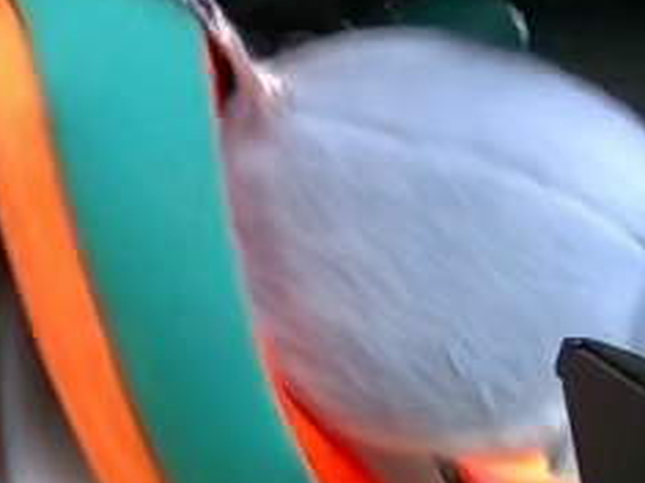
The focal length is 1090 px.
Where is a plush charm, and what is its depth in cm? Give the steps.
Position in the image: (448, 209)
Edge pixels: (491, 47), (551, 435)
Apparent size = √((551 - 491)² + (435 - 47)²) = 393 px
Actual size ≈ 6.7 cm
Distance = focal length × actual size / apparent size = 1090 × 6.7 / 393 = 18.6 cm
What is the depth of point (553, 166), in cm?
17.1
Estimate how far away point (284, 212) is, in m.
0.181
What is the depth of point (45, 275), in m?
0.156
